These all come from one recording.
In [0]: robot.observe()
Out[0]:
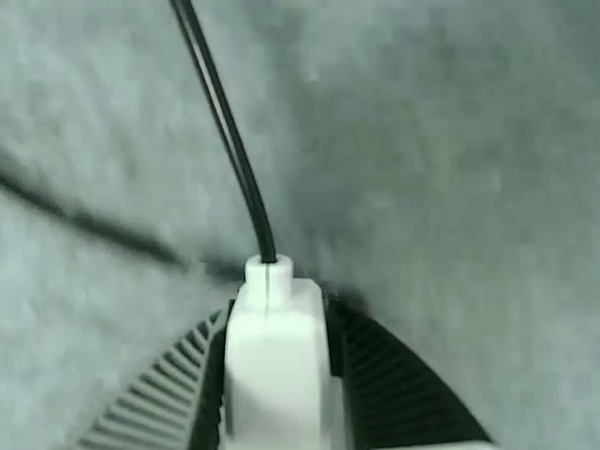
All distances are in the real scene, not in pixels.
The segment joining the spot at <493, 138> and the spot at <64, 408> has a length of 16.2 centimeters.
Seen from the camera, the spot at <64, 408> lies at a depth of 17.8 centimeters.
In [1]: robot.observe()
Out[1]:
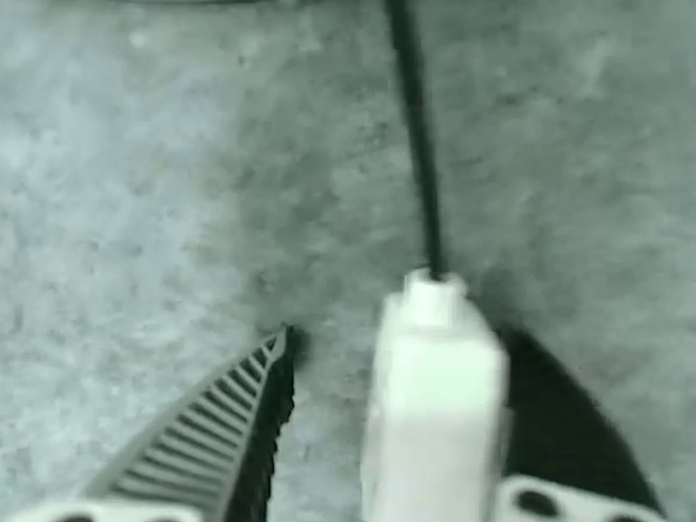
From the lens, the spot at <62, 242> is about 12.1 centimeters away.
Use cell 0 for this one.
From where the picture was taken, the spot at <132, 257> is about 14.5 centimeters away.
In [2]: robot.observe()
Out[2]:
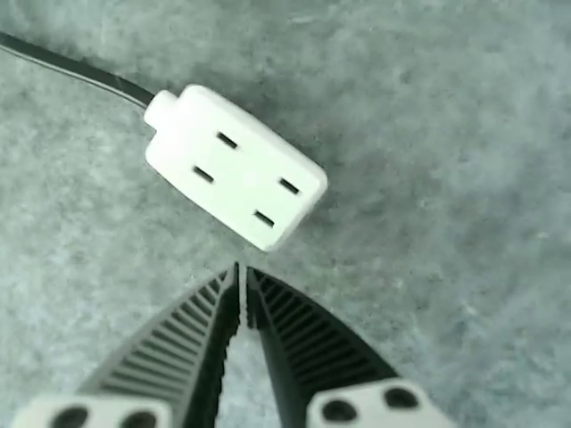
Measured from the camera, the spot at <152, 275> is 13.4 centimeters away.
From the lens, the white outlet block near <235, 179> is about 11.1 centimeters away.
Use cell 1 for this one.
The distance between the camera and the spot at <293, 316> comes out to 13.1 centimeters.
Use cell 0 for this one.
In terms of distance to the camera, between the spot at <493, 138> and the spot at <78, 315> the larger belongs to the spot at <78, 315>.
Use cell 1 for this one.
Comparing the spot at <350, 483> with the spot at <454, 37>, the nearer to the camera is the spot at <454, 37>.
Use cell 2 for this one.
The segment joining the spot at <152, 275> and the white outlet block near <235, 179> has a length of 4.8 centimeters.
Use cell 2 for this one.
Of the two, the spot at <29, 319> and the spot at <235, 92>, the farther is the spot at <29, 319>.
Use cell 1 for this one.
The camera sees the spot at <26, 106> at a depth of 10.8 centimeters.
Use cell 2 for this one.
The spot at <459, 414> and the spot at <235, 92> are 13.2 centimeters apart.
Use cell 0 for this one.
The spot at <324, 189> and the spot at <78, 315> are 8.5 centimeters apart.
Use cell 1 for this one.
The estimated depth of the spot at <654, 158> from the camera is 11.4 centimeters.
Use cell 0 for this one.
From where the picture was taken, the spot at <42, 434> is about 18.5 centimeters away.
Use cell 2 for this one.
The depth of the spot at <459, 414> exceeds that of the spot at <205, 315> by 3.9 centimeters.
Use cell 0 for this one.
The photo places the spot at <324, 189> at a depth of 13.6 centimeters.
